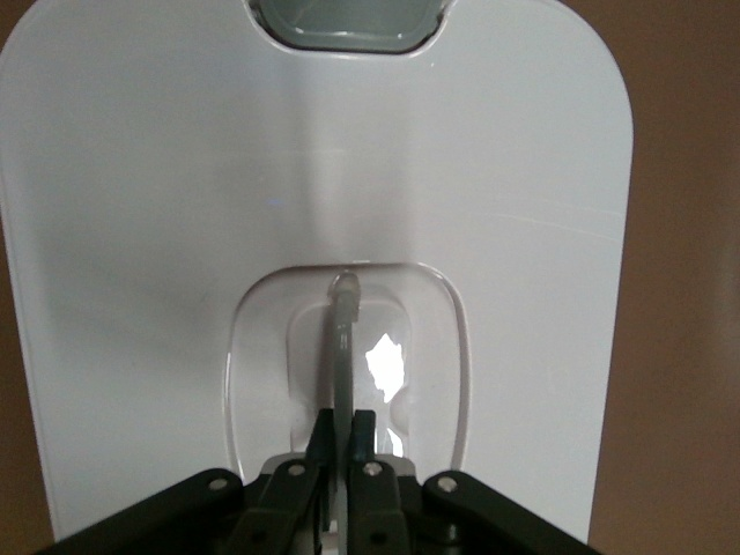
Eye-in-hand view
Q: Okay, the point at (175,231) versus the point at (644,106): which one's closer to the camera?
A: point at (175,231)
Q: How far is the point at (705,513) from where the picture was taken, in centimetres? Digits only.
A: 37
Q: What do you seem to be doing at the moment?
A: I seem to be gripping a thin handle-like part of a white plastic object, perhaps to lift or move it.
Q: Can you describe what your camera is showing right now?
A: My black gripper is closed around a thin grey-white upright piece in front of a glossy white plastic object with rounded corners, on a brown surface.
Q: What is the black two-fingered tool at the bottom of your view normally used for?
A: Gripping and holding objects
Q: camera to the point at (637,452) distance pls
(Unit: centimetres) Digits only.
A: 34
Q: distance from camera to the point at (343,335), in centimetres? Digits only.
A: 17
